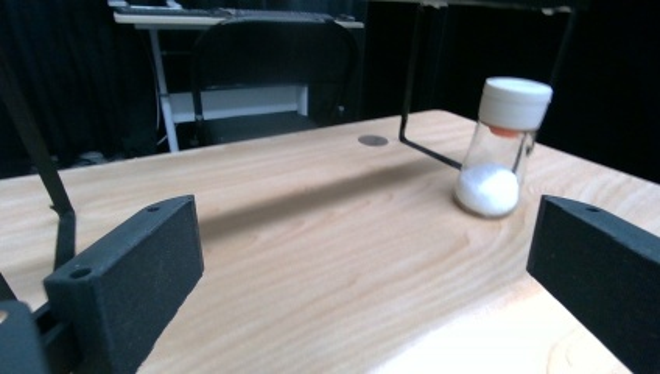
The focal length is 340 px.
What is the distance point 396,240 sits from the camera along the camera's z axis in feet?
1.007

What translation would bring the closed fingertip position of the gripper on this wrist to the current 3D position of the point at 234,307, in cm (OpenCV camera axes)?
(-7.4, 7.4, 11.3)

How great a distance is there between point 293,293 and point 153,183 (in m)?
0.256

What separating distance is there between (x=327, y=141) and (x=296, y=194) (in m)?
0.215

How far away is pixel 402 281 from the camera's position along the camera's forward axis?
25.6 cm

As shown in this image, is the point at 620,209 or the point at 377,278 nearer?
the point at 377,278

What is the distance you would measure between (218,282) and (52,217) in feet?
0.671

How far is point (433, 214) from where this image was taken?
0.354m

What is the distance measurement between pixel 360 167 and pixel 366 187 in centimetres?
6.6

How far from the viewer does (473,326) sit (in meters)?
0.219

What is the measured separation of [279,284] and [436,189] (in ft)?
0.795

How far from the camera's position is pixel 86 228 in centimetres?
30.7

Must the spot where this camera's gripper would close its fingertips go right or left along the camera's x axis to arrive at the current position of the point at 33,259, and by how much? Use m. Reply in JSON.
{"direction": "left", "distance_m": 0.245}

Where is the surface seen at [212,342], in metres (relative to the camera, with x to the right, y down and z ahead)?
(-0.070, 0.092, 0.201)

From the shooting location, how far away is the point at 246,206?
1.161ft

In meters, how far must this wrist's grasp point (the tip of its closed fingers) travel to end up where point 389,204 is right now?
0.263

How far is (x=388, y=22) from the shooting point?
4.028 feet

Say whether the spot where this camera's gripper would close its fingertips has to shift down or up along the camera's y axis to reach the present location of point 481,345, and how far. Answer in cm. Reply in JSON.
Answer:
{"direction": "down", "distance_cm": 8.9}

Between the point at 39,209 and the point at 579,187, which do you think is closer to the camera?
the point at 39,209

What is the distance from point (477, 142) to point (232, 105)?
1.110 meters

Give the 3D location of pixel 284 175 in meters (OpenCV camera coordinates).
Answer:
(-0.059, -0.016, 0.435)

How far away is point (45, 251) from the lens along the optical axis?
276 millimetres

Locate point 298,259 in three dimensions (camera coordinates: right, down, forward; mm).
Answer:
(-26, 59, 277)

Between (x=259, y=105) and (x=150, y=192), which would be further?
(x=259, y=105)

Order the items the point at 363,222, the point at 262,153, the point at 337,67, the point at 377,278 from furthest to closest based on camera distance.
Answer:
the point at 337,67, the point at 262,153, the point at 363,222, the point at 377,278

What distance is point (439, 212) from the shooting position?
0.357 m

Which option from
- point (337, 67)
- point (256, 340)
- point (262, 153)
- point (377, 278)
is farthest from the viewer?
point (337, 67)
